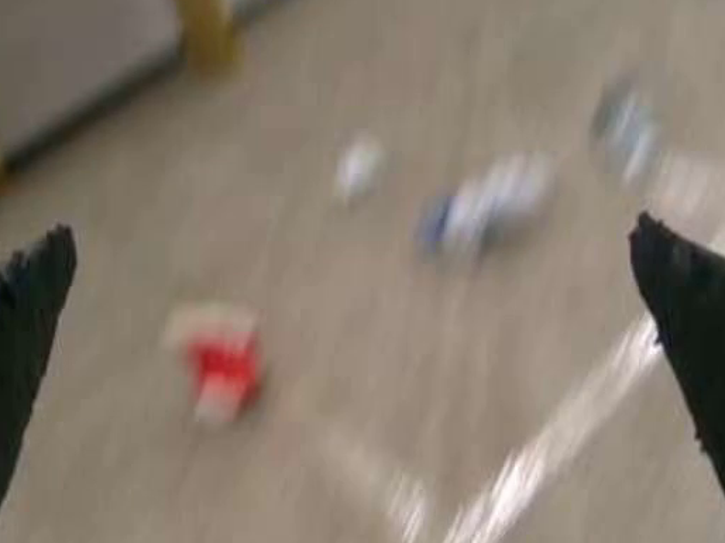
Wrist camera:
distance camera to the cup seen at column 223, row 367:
0.901 meters.
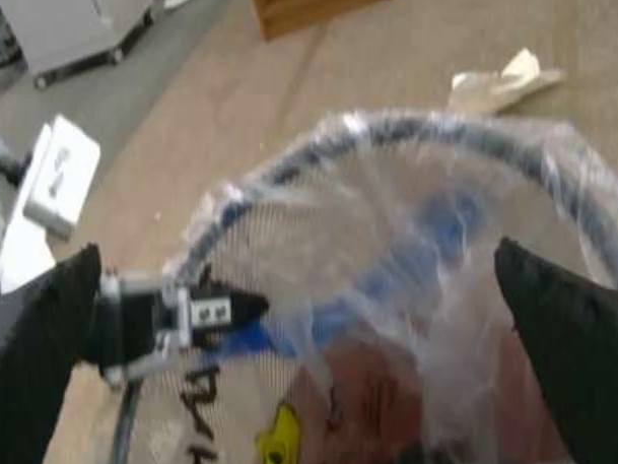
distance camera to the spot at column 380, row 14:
1.351 meters.
